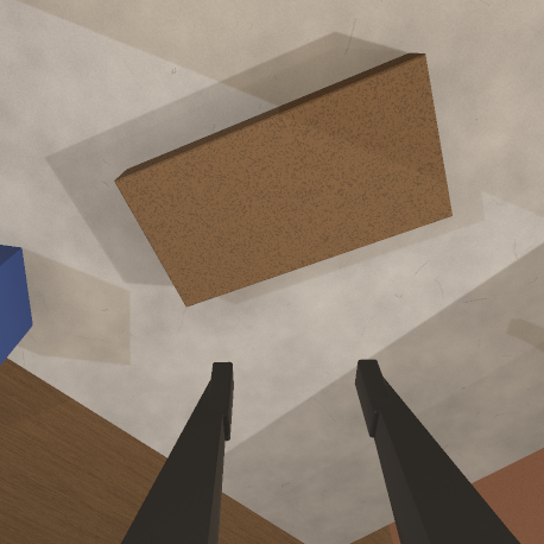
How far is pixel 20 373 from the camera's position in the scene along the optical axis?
1331 millimetres

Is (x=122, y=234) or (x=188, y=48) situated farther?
(x=122, y=234)

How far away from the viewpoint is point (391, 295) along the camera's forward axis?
0.283 m

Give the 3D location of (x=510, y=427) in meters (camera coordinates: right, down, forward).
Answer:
(0.197, 0.128, 0.344)

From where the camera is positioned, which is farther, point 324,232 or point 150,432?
point 150,432

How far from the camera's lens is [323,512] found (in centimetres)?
39.3

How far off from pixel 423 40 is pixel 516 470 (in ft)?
1.798

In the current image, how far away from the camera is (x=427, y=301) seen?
28.6cm

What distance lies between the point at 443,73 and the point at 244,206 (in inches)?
4.81

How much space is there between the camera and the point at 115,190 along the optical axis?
9.69 inches

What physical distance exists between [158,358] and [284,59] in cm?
20.8

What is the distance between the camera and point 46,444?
4.867 ft

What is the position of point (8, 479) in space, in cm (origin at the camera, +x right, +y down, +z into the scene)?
(-99.5, 78.3, 156.6)

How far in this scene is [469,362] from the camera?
31.1cm

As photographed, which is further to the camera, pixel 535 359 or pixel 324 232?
pixel 535 359

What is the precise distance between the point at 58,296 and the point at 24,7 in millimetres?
159

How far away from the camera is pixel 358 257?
269 mm
